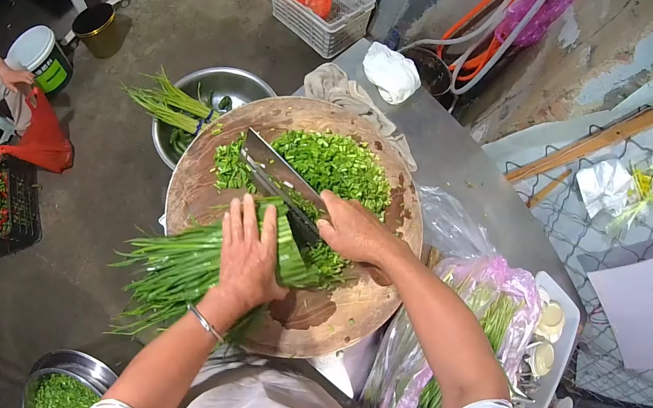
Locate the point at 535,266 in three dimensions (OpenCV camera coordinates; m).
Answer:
(0.634, 0.165, 0.817)

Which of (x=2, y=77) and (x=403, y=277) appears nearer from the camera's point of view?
(x=403, y=277)

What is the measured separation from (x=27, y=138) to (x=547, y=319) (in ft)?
6.49

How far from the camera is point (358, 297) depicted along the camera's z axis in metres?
0.56

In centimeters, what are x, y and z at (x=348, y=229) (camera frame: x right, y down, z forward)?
(2.9, 3.3, 43.2)

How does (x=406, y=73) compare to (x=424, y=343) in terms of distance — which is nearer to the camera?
(x=424, y=343)

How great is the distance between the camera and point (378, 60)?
736 millimetres

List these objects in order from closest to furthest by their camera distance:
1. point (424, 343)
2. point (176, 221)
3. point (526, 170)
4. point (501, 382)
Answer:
point (501, 382), point (424, 343), point (176, 221), point (526, 170)

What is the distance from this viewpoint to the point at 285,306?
525 millimetres

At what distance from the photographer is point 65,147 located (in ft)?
3.80

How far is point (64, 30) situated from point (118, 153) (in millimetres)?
994

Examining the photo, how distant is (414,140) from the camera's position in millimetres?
799

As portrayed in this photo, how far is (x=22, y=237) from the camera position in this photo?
0.98 m

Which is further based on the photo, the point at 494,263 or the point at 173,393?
the point at 494,263

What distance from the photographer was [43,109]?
0.99 meters

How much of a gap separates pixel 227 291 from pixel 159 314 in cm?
16.3

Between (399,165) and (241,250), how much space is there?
0.36m

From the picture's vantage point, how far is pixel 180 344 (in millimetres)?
320

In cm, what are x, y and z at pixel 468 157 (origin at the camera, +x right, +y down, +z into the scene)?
(38.4, -12.8, 81.4)

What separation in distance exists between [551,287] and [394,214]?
1.600ft

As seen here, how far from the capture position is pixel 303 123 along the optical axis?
60.7cm

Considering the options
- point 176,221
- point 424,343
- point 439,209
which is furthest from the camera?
point 439,209

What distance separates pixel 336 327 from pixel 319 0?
4.905ft
